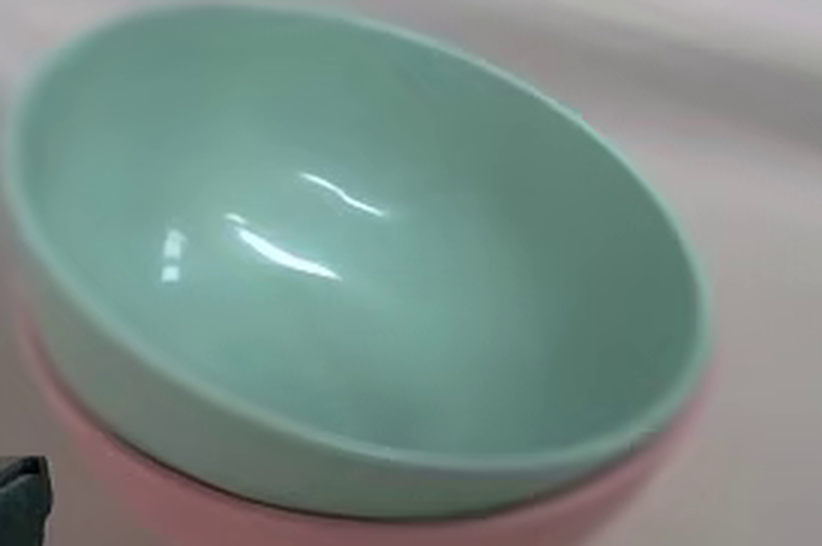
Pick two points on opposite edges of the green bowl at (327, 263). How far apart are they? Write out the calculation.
Physical span ≈ 12.3 cm
Opposite edges: (14, 222), (707, 314)
Apparent span = √((707 − 14)² + (314 − 222)²) = 699 px
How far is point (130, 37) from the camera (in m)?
0.24
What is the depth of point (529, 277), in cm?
26.5
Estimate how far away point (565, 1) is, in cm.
44.1
